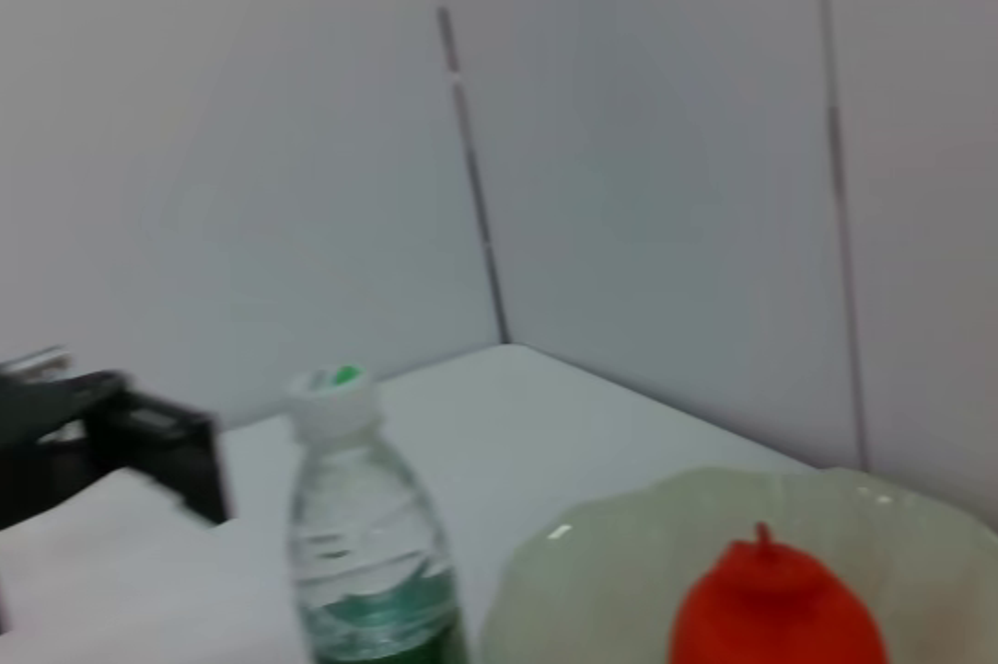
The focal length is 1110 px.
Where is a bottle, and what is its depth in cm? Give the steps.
Location: (369, 552)
Endpoints: (293, 579), (446, 551)
Span in pixels = √((446 − 293)² + (579 − 551)²) = 156 px
Physical span ≈ 5.5 cm
Depth = focal length × physical span / span in pixels = 1110 × 5.5 / 156 = 39.1 cm
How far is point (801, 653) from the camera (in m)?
0.419
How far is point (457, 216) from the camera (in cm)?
93.5
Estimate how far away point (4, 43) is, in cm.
75.5
